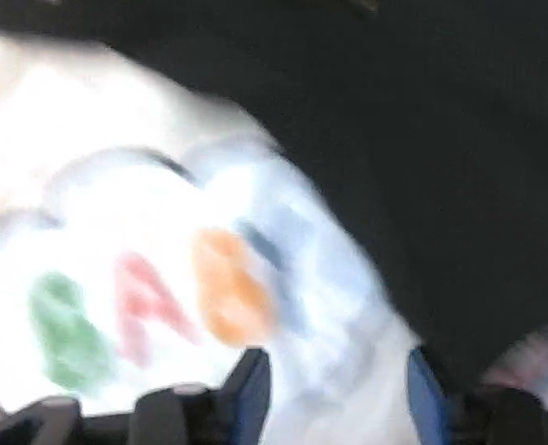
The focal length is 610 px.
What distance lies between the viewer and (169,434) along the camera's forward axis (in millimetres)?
88

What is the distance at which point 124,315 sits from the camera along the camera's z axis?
22.9cm

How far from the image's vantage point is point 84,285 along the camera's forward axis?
226 mm

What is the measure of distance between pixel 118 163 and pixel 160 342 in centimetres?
7.2

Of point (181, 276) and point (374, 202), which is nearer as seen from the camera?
point (181, 276)

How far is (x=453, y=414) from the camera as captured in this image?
97mm

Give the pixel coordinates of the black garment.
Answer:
(385, 102)

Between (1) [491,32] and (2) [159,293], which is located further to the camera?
(1) [491,32]

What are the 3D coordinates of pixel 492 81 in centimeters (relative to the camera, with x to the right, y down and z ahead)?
(12.5, -8.2, 32.7)

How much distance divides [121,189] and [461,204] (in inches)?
7.00

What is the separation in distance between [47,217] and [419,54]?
20.9 cm

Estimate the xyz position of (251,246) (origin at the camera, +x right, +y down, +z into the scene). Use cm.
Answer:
(-1.0, 1.0, 25.5)

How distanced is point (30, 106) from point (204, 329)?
4.52 inches

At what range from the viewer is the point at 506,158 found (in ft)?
1.066

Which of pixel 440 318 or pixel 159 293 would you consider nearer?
pixel 159 293

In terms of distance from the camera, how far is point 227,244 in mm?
251

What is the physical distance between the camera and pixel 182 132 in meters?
0.251

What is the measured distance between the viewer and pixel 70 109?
234mm
